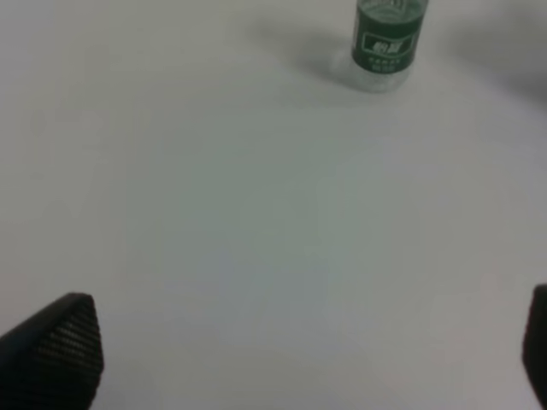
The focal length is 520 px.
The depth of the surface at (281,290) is 35 centimeters.
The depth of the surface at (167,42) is 51 centimeters.
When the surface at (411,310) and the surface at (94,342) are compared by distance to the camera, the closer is the surface at (94,342).
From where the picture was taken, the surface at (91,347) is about 9 centimeters away.
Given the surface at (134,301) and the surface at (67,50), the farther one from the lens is the surface at (67,50).
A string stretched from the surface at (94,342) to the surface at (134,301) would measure 2 centimeters.
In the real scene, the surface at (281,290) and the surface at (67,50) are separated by 33 centimeters, point to point.
